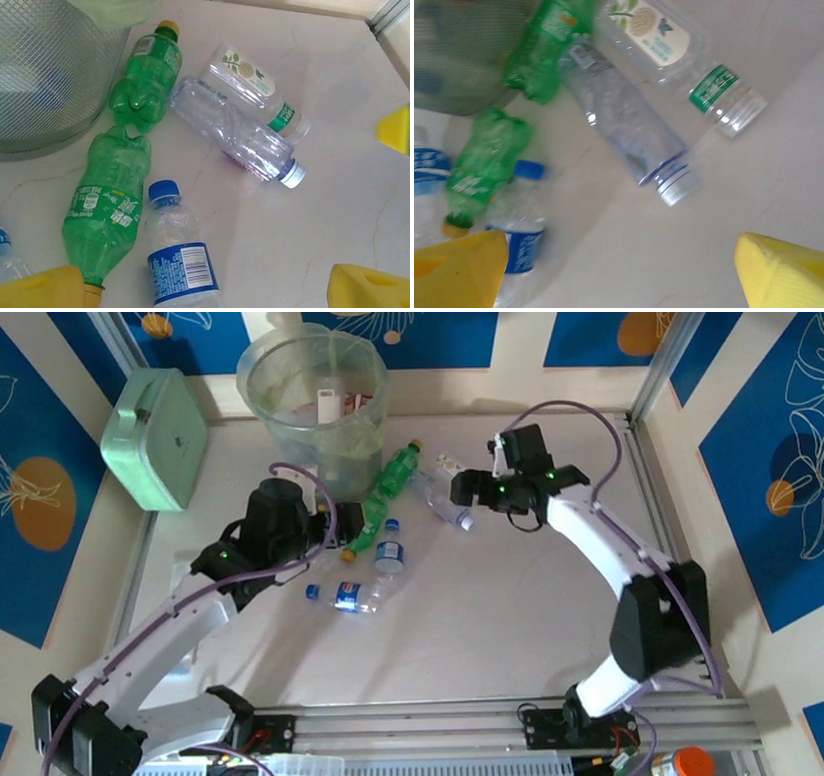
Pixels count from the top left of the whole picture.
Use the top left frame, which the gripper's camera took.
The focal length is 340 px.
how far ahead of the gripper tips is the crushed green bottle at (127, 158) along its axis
21.0 centimetres more.
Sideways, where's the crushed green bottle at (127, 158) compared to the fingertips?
My estimate is 7.0 centimetres left.
